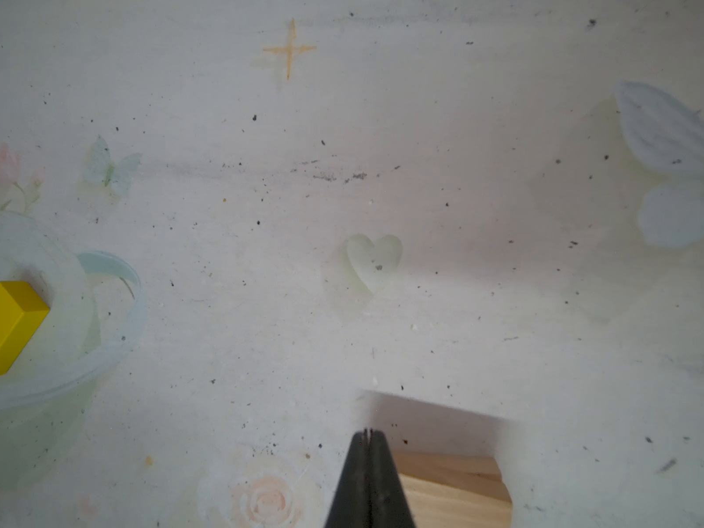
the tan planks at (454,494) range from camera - 13 cm.
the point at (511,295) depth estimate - 16 cm.
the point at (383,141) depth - 18 cm.
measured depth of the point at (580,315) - 15 cm.
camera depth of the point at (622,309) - 15 cm.
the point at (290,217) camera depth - 19 cm.
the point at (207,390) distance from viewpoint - 19 cm.
